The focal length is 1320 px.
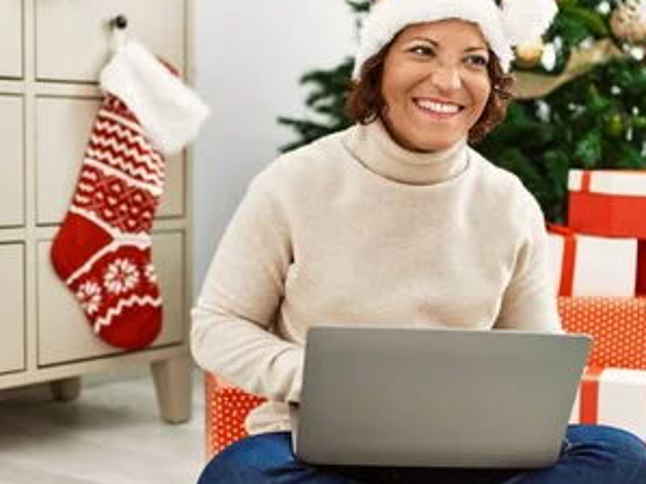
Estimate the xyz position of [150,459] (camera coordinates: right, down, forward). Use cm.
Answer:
(-30, 38, 230)

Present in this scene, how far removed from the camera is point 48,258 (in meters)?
2.37

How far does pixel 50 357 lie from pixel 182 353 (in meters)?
0.30

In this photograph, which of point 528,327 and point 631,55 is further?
point 631,55

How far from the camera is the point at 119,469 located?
2.22 meters

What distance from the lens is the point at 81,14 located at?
2.37 metres

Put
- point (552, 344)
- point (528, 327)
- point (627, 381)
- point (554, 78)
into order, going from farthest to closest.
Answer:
point (554, 78)
point (627, 381)
point (528, 327)
point (552, 344)

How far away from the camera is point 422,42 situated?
151cm

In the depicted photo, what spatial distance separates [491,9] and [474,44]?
0.04 metres

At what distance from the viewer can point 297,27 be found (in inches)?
136

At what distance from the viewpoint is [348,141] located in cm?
159

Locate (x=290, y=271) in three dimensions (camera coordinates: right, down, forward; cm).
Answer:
(-4, 3, 154)

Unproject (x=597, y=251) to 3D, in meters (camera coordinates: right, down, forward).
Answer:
(0.47, 0.02, 2.26)

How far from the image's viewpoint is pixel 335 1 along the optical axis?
3.57 metres

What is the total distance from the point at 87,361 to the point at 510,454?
122cm

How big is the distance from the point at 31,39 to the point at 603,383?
3.69 ft

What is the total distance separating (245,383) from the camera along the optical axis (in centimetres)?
150

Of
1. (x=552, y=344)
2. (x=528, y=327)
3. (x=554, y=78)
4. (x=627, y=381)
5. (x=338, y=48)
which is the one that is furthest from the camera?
(x=338, y=48)

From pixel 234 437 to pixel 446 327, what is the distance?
1.65 ft

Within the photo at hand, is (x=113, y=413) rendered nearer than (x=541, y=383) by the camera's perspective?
No

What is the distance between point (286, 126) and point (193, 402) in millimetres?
759

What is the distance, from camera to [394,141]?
5.08 feet
